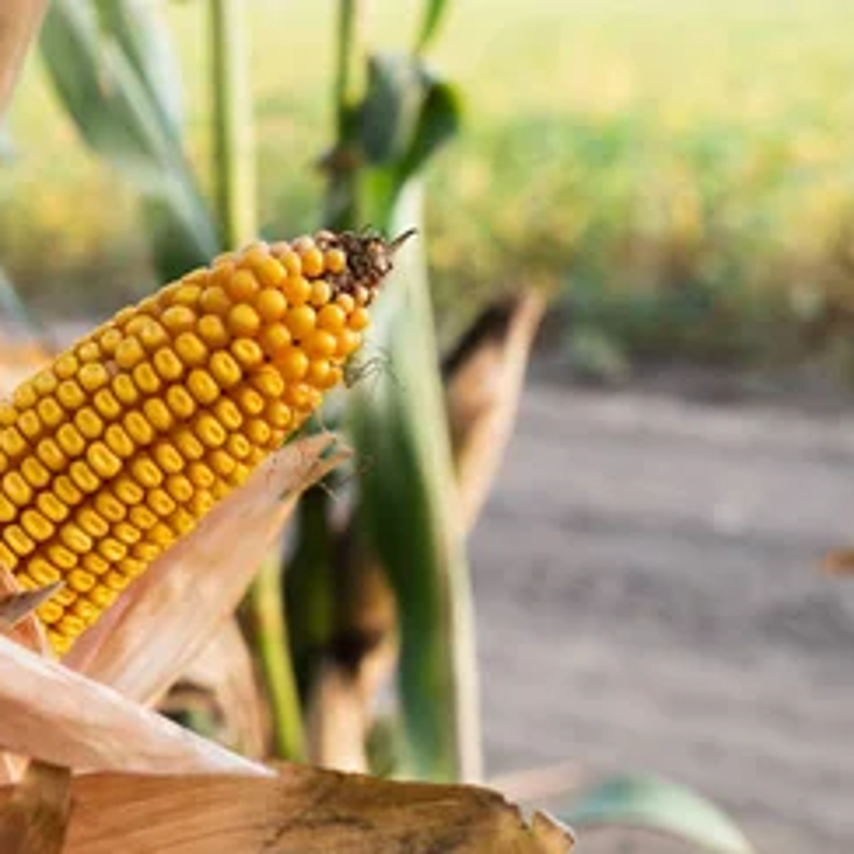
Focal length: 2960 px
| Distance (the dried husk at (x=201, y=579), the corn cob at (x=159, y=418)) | 4.8 centimeters. |
